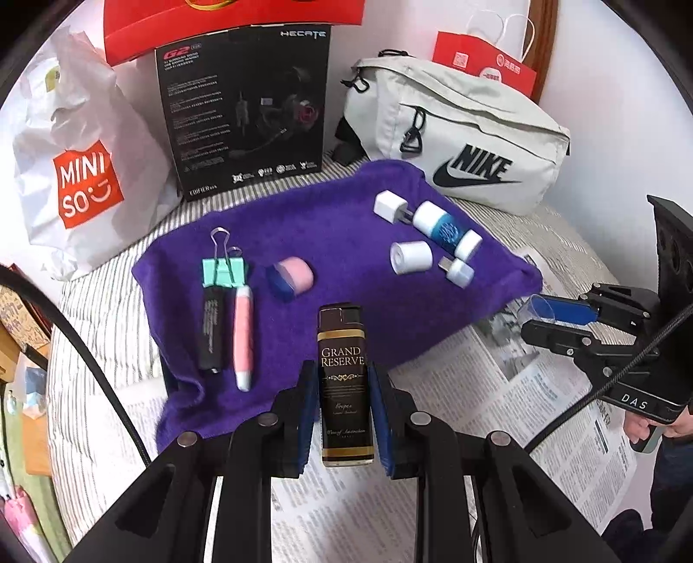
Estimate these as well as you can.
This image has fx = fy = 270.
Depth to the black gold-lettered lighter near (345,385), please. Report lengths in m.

About 0.115 metres.

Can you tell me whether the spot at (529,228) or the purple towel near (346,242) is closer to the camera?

The purple towel near (346,242).

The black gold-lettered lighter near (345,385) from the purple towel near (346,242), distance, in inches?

About 7.4 inches.

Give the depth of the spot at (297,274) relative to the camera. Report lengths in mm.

About 223 millimetres.

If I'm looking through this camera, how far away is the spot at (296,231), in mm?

About 280 millimetres.

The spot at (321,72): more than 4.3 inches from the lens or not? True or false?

True.

